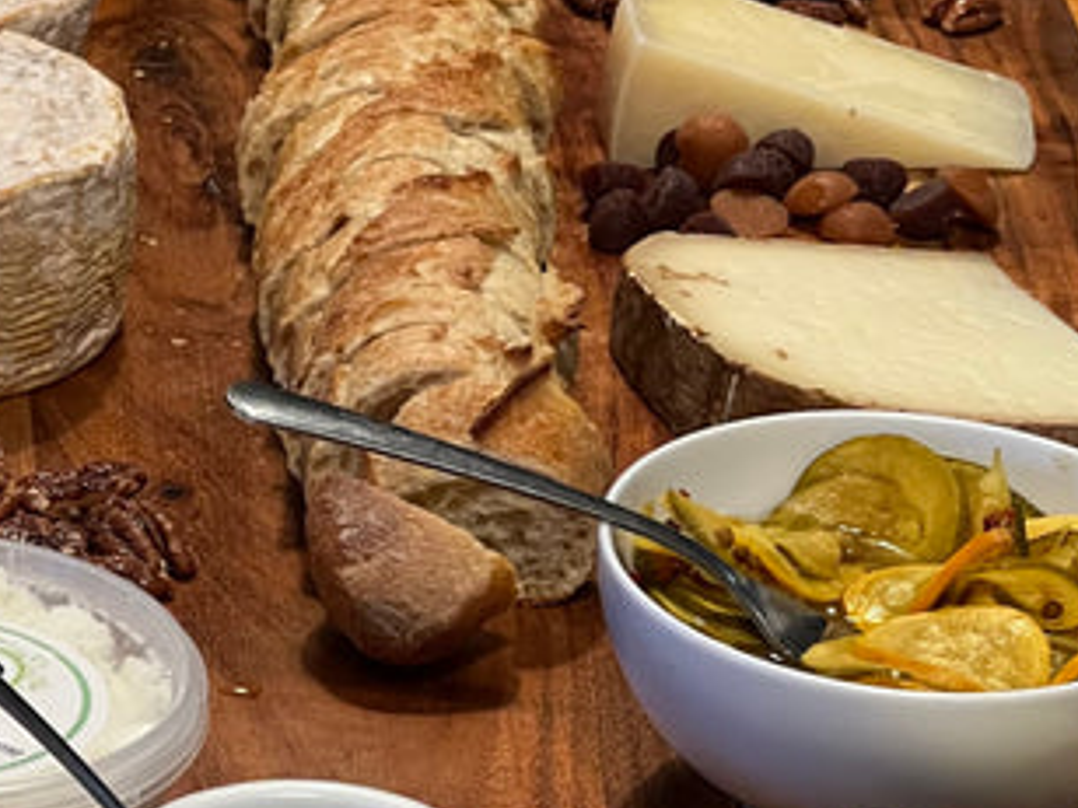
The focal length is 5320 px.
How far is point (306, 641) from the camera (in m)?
1.182
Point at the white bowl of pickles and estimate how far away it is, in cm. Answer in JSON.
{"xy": [922, 617], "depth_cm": 108.5}
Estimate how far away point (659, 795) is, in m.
1.135
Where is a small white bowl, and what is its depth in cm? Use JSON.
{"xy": [901, 729], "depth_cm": 106.0}
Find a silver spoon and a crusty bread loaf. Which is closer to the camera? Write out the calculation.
Silver spoon: at (554, 491), depth: about 111.2 cm
Crusty bread loaf: at (397, 169), depth: about 127.9 cm
Comparison: 111.2 < 127.9
Answer: silver spoon
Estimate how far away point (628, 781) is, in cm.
113.9
